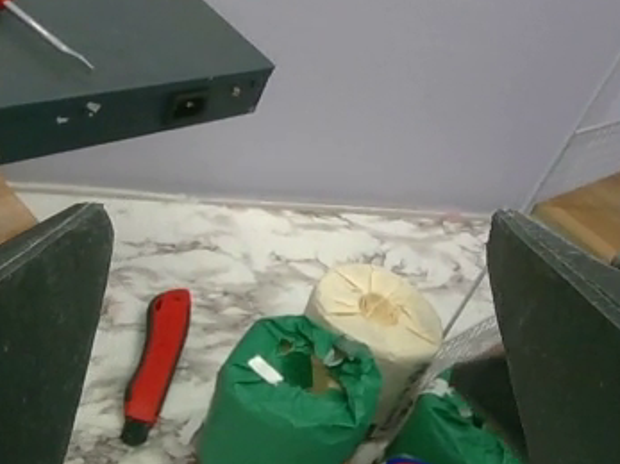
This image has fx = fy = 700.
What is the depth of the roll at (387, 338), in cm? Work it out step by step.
Actual span ≈ 11.4 cm
Edge pixels: (341, 267), (414, 381)
Span in pixels = √((414 − 341)² + (381 − 267)²) = 135 px
Distance = focal length × actual span ÷ span in pixels = 700 × 11.4 ÷ 135 = 59.1 cm
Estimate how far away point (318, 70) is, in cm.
80.4
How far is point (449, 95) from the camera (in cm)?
88.6
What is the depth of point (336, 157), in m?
0.88
